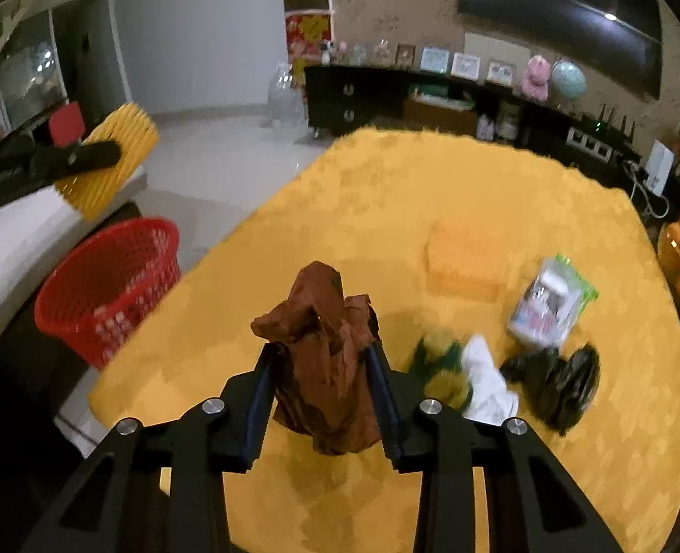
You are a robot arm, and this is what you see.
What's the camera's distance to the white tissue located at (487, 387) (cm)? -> About 15.5 cm.
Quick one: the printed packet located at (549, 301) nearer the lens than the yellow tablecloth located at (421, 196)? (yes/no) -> Yes.
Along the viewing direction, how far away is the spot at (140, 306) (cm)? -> About 21.9 cm.
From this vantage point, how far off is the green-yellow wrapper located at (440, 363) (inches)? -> About 6.3 in.
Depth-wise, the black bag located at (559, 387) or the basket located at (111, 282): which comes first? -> The black bag.
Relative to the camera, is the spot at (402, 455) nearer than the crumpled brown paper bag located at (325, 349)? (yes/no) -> Yes.
